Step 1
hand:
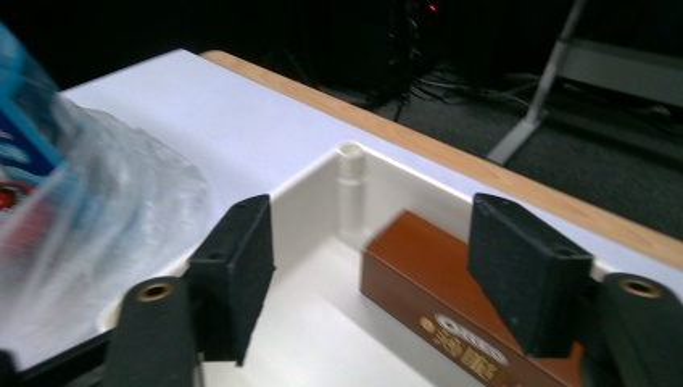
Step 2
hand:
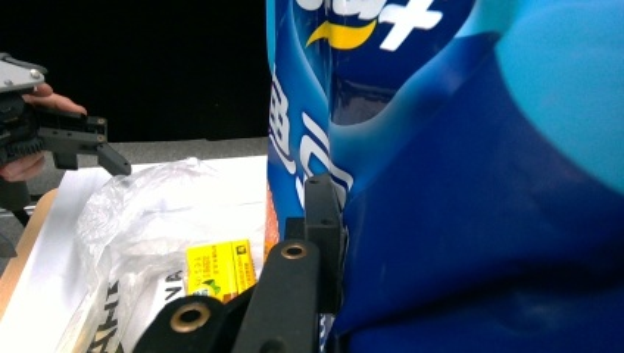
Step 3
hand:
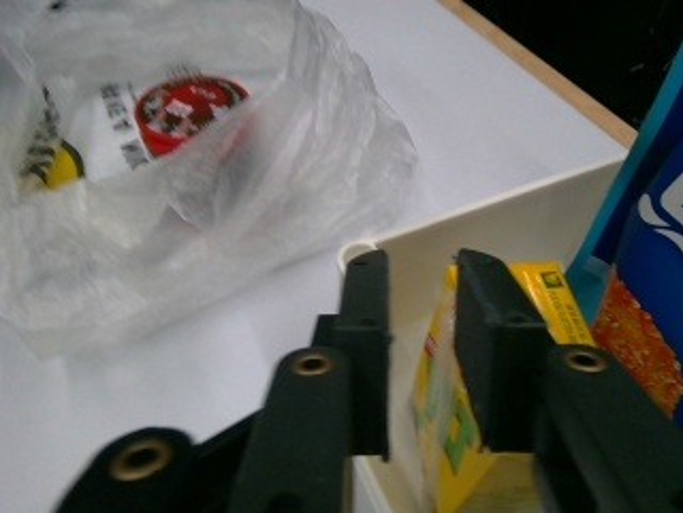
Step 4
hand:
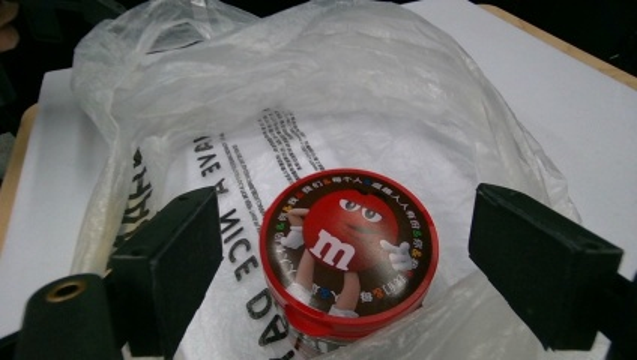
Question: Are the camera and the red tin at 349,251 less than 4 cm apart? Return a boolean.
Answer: False

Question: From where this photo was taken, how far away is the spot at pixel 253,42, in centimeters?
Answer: 22

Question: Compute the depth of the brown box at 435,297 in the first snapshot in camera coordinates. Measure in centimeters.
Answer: 20

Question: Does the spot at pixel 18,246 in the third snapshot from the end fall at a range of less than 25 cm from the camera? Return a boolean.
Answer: False

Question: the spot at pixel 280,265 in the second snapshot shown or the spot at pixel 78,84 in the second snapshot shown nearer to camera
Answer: spot at pixel 280,265 in the second snapshot shown

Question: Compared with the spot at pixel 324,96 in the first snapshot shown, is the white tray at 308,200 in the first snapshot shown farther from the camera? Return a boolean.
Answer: False

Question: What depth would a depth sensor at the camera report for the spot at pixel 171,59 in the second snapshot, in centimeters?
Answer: 91

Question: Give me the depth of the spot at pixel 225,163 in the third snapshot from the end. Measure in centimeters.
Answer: 42

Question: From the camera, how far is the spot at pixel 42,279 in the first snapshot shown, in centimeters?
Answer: 21

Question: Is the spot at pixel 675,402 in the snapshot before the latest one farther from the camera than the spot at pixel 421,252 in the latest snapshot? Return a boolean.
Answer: True

